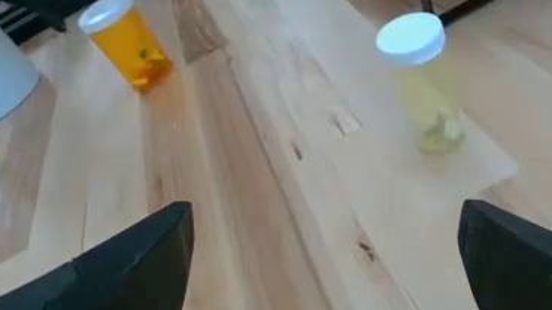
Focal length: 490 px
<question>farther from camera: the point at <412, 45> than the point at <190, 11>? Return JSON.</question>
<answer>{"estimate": false}</answer>
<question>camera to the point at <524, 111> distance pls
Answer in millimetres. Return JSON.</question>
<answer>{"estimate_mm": 221}</answer>
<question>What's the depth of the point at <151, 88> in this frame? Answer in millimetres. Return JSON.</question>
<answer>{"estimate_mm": 387}</answer>
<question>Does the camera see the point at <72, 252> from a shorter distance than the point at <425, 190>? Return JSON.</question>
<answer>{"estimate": false}</answer>
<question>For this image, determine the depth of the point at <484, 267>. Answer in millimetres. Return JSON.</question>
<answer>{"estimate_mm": 95}</answer>
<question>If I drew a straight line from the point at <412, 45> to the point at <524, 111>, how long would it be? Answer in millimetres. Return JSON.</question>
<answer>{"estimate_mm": 74}</answer>
